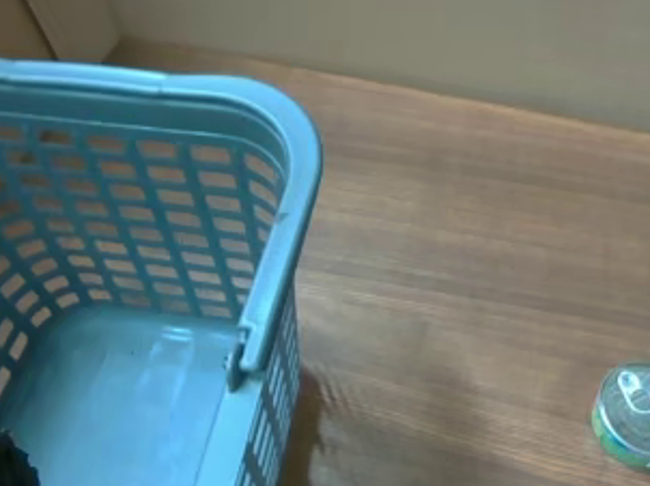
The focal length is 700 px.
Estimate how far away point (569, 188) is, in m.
0.702
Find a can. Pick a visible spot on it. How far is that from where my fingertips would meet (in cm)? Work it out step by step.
Where the fingertips would meet: pixel (370, 469), depth ≈ 9.5 cm
Can: pixel (646, 411), depth ≈ 52.9 cm
Forward = object depth - fingertip depth = 52.9 - 9.5 = 43.4 cm
Right of the fingertips ≈ 20.6 cm
Down from the fingertips ≈ 11.0 cm
Straight-line distance = √(forward² + right² + down²) = √(43.4² + 20.6² + 11.0²) = 49.3 cm
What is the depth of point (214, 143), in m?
0.418
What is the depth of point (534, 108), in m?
0.781
